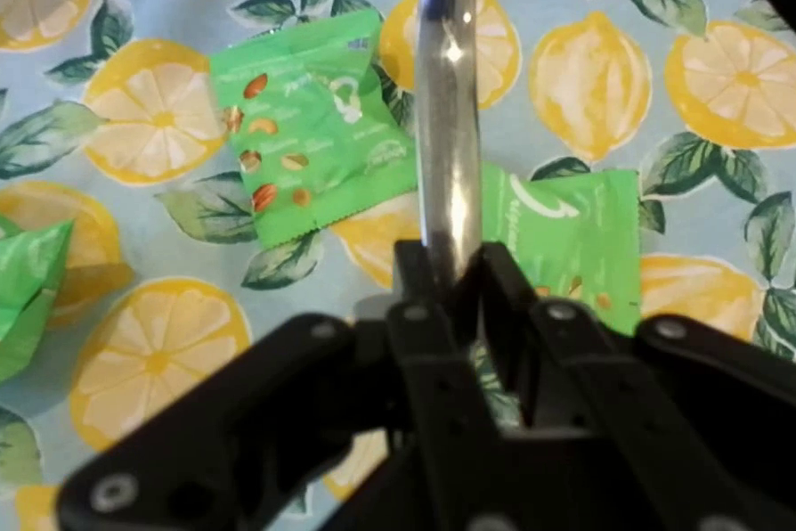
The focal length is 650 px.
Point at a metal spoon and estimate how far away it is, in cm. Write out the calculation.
Pixel: (448, 112)
Opposite edges: (414, 135), (479, 134)
Apparent size = sqrt((479 - 414)^2 + (135 - 134)^2) = 65 px
Actual size: about 1.6 cm
Distance from the camera = focal length * actual size / apparent size = 650 * 1.6 / 65 = 16.0 cm
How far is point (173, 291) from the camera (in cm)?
29.2
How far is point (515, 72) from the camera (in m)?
0.34
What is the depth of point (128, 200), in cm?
30.8
